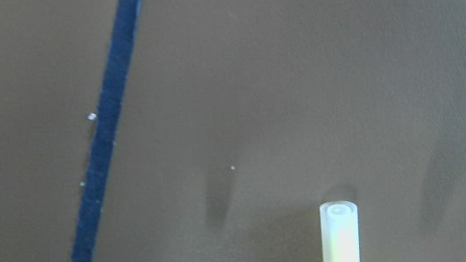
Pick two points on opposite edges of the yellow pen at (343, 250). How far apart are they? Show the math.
Physical size ≈ 1.6 cm
Edges: (322, 252), (359, 250)
Size in pixels = √((359 - 322)² + (252 - 250)²) = 37 px
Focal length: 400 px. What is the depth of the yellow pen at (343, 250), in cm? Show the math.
Depth = focal length × physical size / size in pixels = 400 × 1.6 / 37 = 17.3 cm
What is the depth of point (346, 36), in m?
0.16
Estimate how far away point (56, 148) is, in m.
0.17
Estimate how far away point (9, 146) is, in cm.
17.0
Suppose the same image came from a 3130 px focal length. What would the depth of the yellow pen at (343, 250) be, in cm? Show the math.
Depth = focal length × physical size / size in pixels = 3130 × 1.6 / 37 = 135.4 cm
